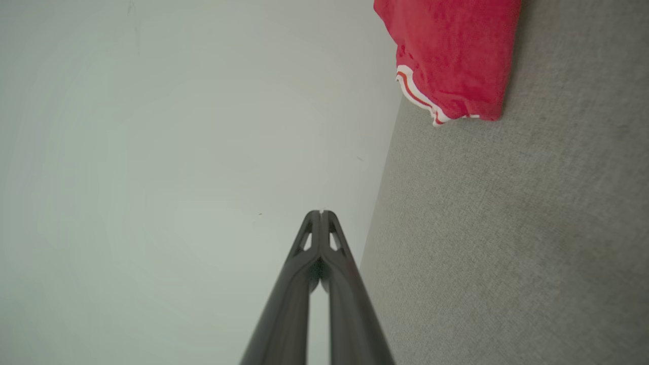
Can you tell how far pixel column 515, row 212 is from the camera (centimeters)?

14 centimeters.

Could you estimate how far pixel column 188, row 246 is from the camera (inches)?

19 inches.

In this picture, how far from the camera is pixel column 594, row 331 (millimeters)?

96 millimeters.

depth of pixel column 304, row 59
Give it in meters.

0.41 meters.

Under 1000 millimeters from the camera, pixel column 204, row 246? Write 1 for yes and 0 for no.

1

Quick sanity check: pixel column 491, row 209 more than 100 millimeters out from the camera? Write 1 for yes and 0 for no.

1

